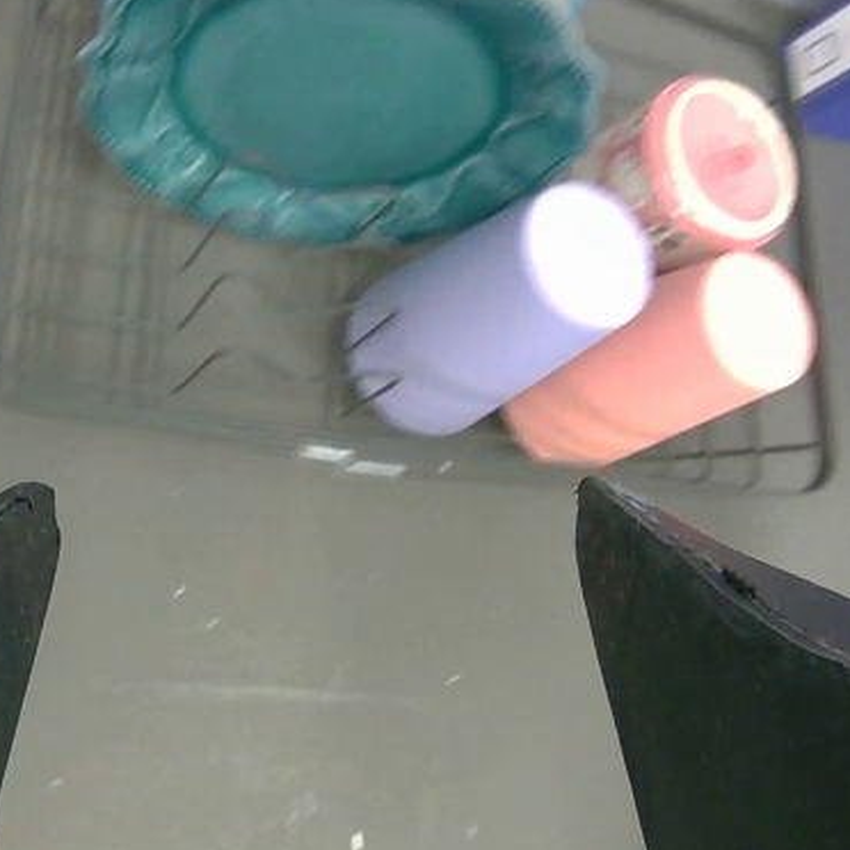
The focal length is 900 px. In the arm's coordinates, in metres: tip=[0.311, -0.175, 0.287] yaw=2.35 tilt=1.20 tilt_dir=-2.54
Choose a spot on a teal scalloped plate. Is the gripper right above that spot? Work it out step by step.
Teal scalloped plate: pixel (332, 78)
Where the gripper would land: (64, 594)
Error right in the image ≈ 0.070 m
Error up in the image ≈ 0.196 m
Image right, in the arm's axes = (cos(yaw), sin(yaw)) = (cos(2.35), sin(2.35)) = (-0.703, 0.711)
Image up, in the arm's axes = (-sin(yaw), cos(yaw)) = (-0.711, -0.703)
Move = error right × image right + error up × image up = 0.070 × (-0.703, 0.711) + 0.196 × (-0.711, -0.703) = (-0.189, -0.088) m
Goal = tip + move = (0.311, -0.175) + (-0.189, -0.088) = (0.122, -0.263) m
Length of the move = √((-0.189)² + (-0.088)²) = 0.208 m
Lined up (within 0.02 m)? 0.208 ≥ 0.02, so no
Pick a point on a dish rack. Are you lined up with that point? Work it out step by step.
Dish rack: pixel (99, 305)
Where the gripper would land: (64, 594)
Error right in the image ≈ 0.004 m
Error up in the image ≈ 0.134 m
Image right, in the arm's axes = (cos(yaw), sin(yaw)) = (cos(2.35), sin(2.35)) = (-0.703, 0.711)
Image up, in the arm's axes = (-sin(yaw), cos(yaw)) = (-0.711, -0.703)
Move = error right × image right + error up × image up = 0.004 × (-0.703, 0.711) + 0.134 × (-0.711, -0.703) = (-0.098, -0.091) m
Goal = tip + move = (0.311, -0.175) + (-0.098, -0.091) = (0.213, -0.266) m
Length of the move = √((-0.098)² + (-0.091)²) = 0.134 m
Lined up (within 0.02 m)? 0.134 ≥ 0.02, so no
